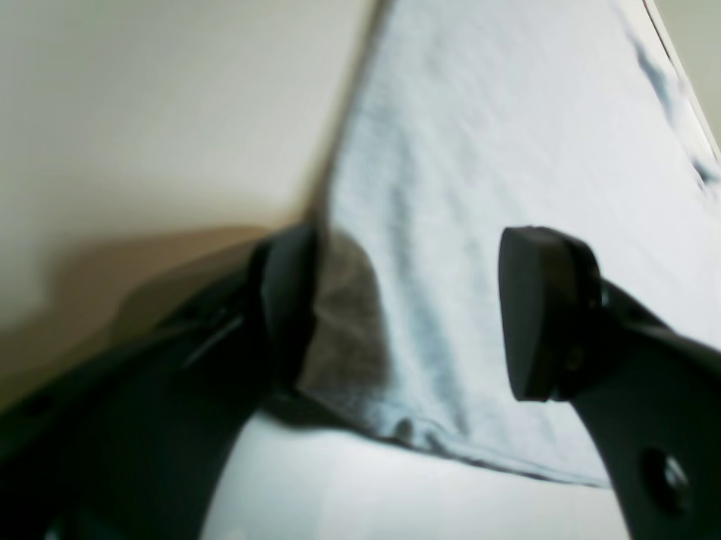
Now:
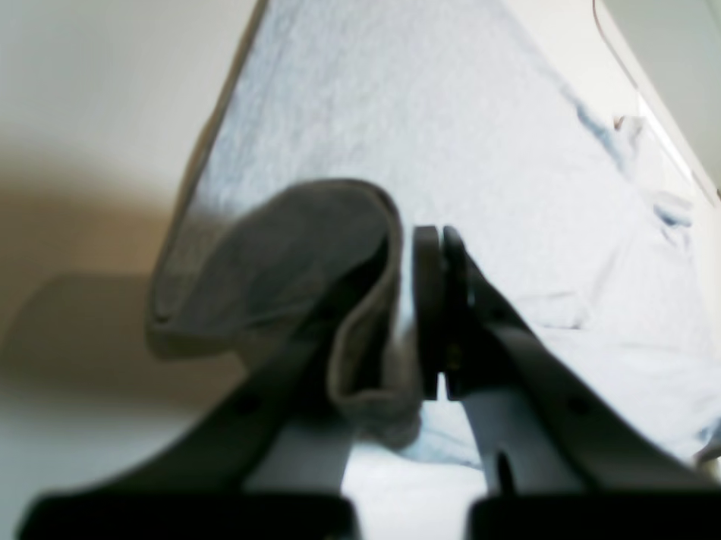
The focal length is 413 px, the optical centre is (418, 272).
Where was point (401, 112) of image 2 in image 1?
out of view
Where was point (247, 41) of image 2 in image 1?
out of view
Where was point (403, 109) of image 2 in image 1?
out of view
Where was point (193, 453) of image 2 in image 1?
on the gripper
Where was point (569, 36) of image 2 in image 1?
out of view
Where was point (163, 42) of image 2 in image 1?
out of view
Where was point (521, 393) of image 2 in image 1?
on the gripper
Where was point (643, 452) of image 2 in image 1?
on the gripper
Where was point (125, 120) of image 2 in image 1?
out of view
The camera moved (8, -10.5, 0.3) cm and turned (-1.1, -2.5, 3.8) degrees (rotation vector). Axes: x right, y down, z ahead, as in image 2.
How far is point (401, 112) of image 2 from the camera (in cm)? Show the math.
Match in image 1: out of view, so can't triangulate
Depth by eye ~ 25.4 cm
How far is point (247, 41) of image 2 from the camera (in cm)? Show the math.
Match in image 1: out of view, so can't triangulate
Depth by eye ~ 19.4 cm
